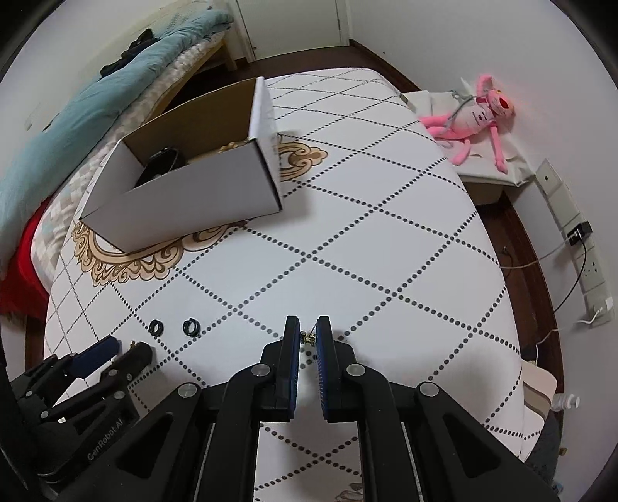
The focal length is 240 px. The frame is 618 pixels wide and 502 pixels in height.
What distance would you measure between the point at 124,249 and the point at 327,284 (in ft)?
0.67

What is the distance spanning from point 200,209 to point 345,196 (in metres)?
0.11

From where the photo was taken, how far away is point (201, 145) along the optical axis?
22.6 cm

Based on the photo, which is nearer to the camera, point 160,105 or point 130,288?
point 130,288

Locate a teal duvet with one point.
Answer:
(77, 104)

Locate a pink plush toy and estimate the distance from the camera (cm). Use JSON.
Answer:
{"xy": [475, 120], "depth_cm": 45.7}

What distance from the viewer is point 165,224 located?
17.2 centimetres

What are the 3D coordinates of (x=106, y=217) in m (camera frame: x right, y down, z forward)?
(-0.168, -0.037, 0.144)

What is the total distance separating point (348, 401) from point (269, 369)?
0.098 feet

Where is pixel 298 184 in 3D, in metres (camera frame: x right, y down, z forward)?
(-0.007, -0.066, 0.193)

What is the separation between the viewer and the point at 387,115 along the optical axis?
0.22 m

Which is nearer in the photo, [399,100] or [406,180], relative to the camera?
[406,180]

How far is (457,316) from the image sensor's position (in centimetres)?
13.0

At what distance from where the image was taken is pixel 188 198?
0.494ft

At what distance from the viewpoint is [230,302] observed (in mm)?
159

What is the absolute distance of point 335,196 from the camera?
18.2 centimetres

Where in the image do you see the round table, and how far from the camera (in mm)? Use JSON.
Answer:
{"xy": [386, 251], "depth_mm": 157}

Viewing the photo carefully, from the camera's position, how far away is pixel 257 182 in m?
0.15

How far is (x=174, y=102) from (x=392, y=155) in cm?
201.5

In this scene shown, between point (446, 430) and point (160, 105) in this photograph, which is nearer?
point (446, 430)
